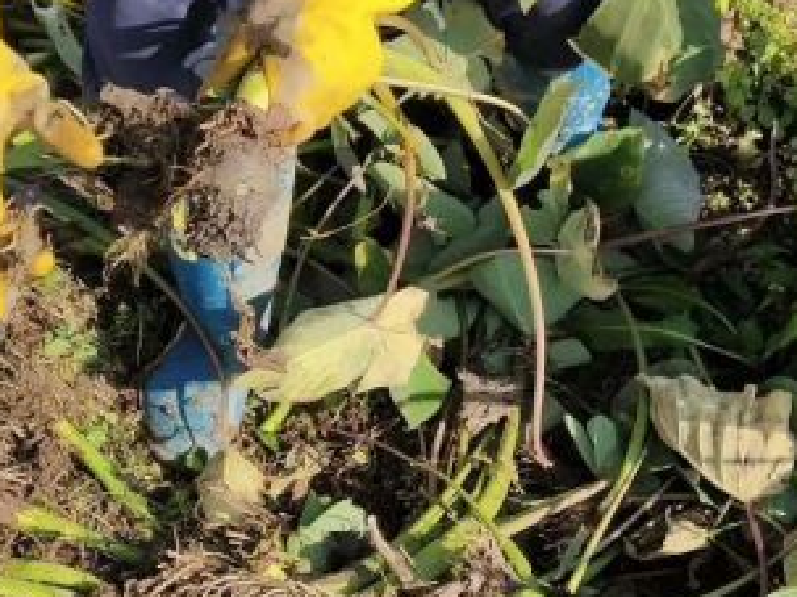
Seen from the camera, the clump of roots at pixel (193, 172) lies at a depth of 1.40 m.
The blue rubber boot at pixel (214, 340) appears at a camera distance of 1.66 m.
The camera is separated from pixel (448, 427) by 1.63 m.
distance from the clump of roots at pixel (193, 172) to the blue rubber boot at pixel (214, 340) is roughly 0.28 m
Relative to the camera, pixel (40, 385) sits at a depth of 1.65 m.
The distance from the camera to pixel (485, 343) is 1.65 m.
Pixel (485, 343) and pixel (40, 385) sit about 0.30 m from each other.
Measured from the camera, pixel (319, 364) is 1.53 m away.
